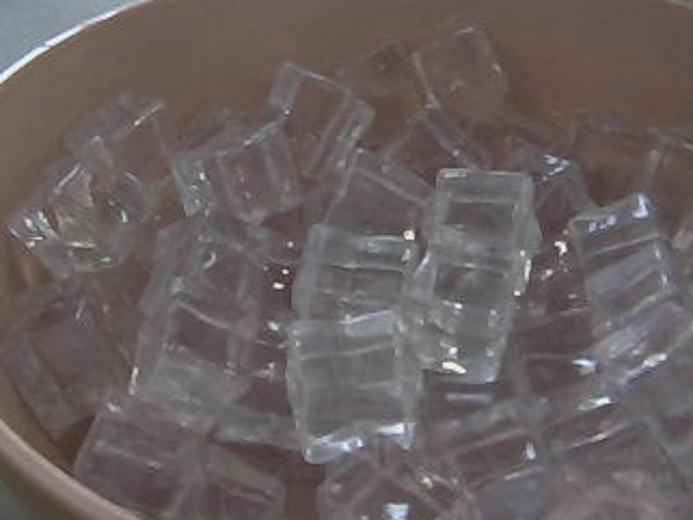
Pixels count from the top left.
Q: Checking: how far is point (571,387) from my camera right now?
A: 20.8 cm
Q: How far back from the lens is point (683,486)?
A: 18.7 cm
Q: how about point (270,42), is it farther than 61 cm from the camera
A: no
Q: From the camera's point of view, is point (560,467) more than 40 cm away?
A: no
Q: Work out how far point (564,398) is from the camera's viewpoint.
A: 20.6 cm
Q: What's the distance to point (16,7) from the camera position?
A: 46.7 cm
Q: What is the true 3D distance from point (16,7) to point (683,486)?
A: 39.0 cm
